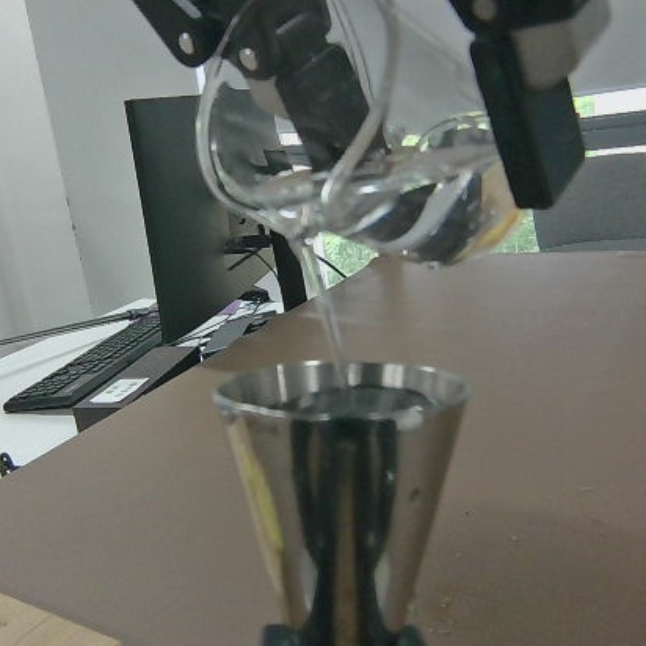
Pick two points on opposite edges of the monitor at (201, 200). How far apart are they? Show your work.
Actual size ≈ 31.2 cm
Edges: (185, 96), (219, 310)
Size in the image = √((219 − 185)² + (310 − 96)²) = 217 px
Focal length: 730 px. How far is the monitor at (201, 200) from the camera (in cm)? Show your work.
Distance = focal length × actual size / size in the image = 730 × 31.2 / 217 = 105.0 cm
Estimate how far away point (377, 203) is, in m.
0.15
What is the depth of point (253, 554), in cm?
52.4
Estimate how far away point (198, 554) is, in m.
0.53
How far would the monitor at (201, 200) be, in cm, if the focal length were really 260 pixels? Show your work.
Distance = focal length × actual size / size in the image = 260 × 31.2 / 217 = 37.4 cm
